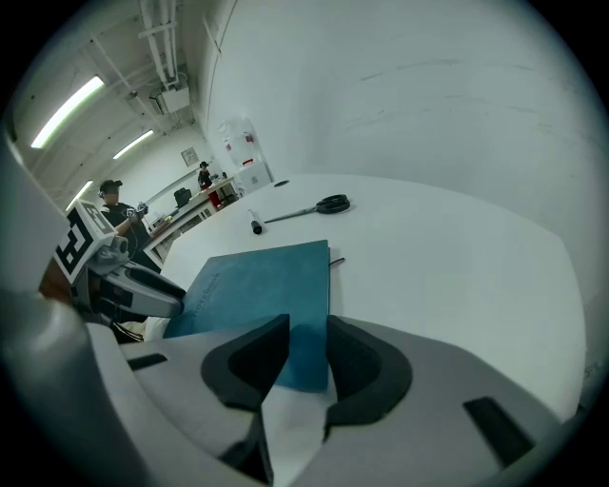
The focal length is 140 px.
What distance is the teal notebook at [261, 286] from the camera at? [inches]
6.0 inches

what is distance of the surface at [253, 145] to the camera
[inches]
46.7 inches

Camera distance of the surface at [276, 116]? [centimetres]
76.6 centimetres

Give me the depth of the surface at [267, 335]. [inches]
3.1 inches

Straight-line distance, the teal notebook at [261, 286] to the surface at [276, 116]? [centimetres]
110.2 centimetres

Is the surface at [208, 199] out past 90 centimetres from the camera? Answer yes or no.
Yes

